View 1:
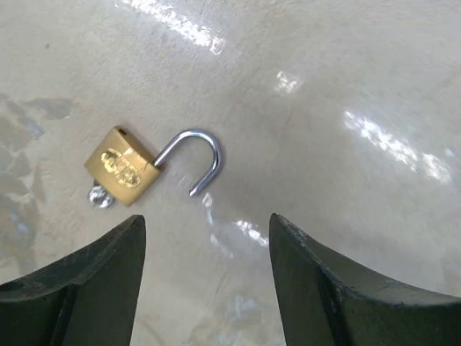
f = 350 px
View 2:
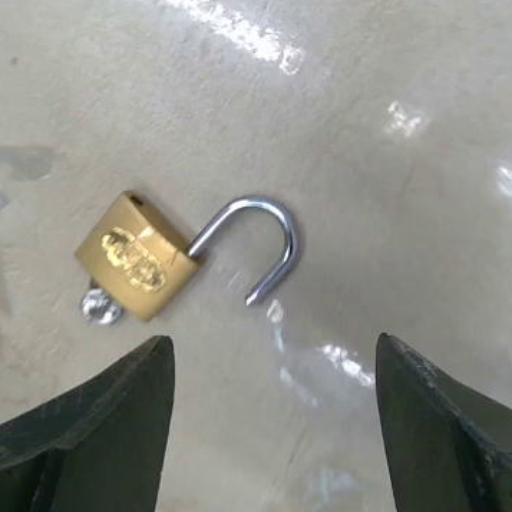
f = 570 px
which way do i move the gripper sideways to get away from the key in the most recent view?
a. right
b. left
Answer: a
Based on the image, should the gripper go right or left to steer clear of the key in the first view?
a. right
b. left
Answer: a
